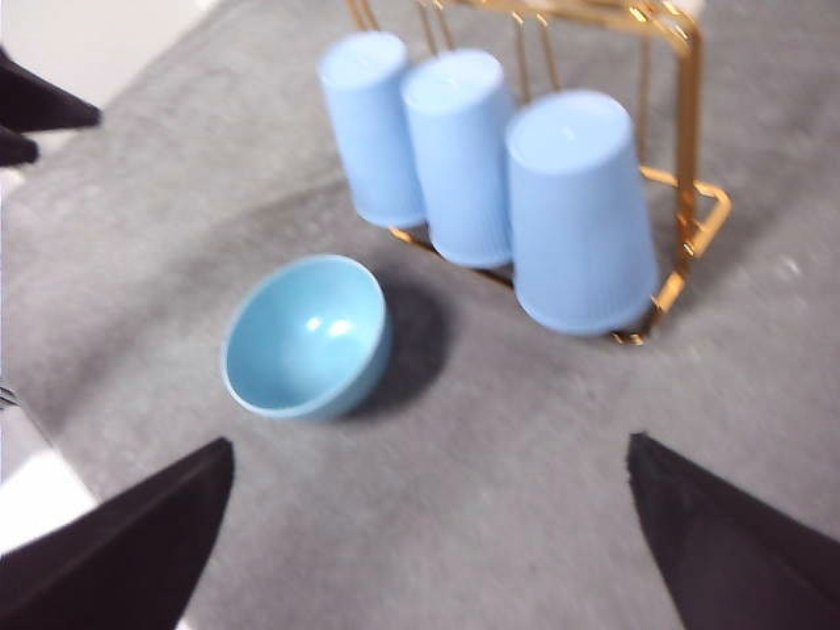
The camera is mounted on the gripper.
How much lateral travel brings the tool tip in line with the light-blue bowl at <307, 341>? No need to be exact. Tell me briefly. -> 9cm to the left, roughly.
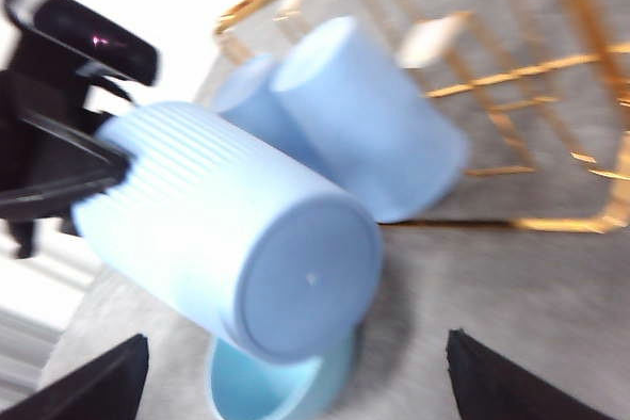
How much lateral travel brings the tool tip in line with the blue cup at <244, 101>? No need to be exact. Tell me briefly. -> 3cm to the left, roughly.
